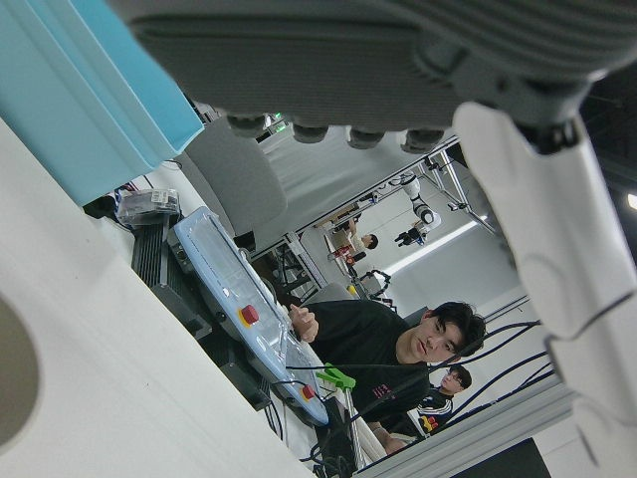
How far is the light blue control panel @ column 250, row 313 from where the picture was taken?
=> 70.1 cm.
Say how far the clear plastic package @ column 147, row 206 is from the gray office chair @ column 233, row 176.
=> 105.6 cm.
